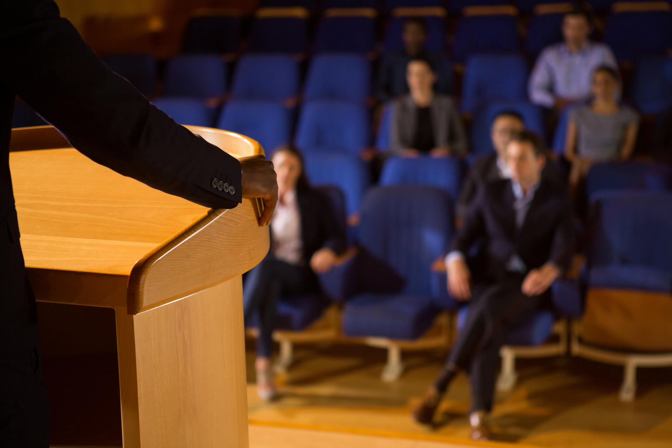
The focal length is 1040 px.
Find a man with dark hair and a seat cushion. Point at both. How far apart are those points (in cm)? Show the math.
Man with dark hair: at (501, 271), depth ≈ 455.0 cm
Seat cushion: at (523, 329), depth ≈ 434.5 cm
Gap across the image ≈ 24.2 cm
Depth gap = 455.0 - 434.5 = 20.5 cm
Straight-line distance = sqrt(gap across the image^2 + depth gap^2) = sqrt(24.2^2 + 20.5^2) = 31.7 cm
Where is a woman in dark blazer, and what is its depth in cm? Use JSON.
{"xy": [289, 255], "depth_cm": 489.1}
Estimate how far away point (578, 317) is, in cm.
451.8
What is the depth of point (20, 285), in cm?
223.5
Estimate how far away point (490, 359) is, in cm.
421.8
